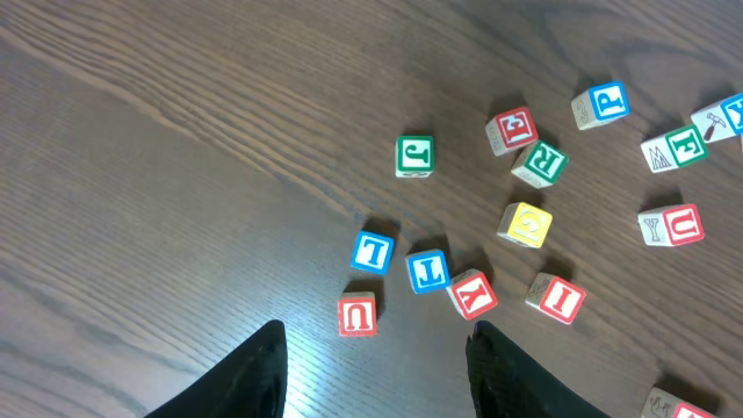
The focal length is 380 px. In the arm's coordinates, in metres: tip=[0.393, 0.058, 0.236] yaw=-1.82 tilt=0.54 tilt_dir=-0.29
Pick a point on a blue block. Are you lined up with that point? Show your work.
Blue block: at (375, 245)
Where the gripper would land: (365, 271)
Error right in the image ≈ 0.008 m
Error up in the image ≈ 0.023 m
Image right, in the arm's axes = (cos(yaw), sin(yaw)) = (cos(-1.82), sin(-1.82)) = (-0.247, -0.969)
Image up, in the arm's axes = (-sin(yaw), cos(yaw)) = (0.969, -0.247)
Move = error right × image right + error up × image up = 0.008 × (-0.247, -0.969) + 0.023 × (0.969, -0.247) = (0.020, -0.013) m
Target = tip + move = (0.393, 0.058) + (0.020, -0.013) = (0.413, 0.045) m
Distance to move = √(0.020² + (-0.013)²) = 0.024 m
Lined up (within 0.02 m)? 0.024 ≥ 0.02, so no
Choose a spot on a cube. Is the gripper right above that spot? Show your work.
Cube: at (525, 222)
Where the gripper would land: (365, 271)
Error right in the image ≈ 0.131 m
Error up in the image ≈ 0.044 m
Image right, in the arm's axes = (cos(yaw), sin(yaw)) = (cos(-1.82), sin(-1.82)) = (-0.247, -0.969)
Image up, in the arm's axes = (-sin(yaw), cos(yaw)) = (0.969, -0.247)
Move = error right × image right + error up × image up = 0.131 × (-0.247, -0.969) + 0.044 × (0.969, -0.247) = (0.010, -0.138) m
Target = tip + move = (0.393, 0.058) + (0.010, -0.138) = (0.403, -0.080) m
Distance to move = √(0.010² + (-0.138)²) = 0.138 m
Lined up (within 0.02 m)? 0.138 ≥ 0.02, so no
